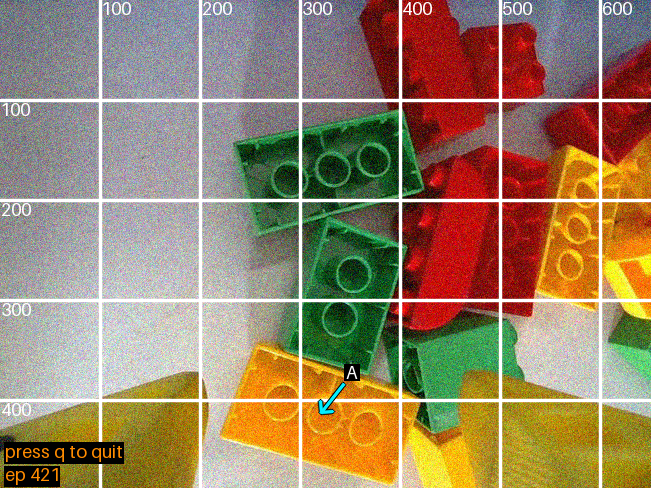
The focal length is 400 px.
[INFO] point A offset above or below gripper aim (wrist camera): 39 mm down
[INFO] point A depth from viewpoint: 136 mm
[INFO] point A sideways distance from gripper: 4 mm to the left
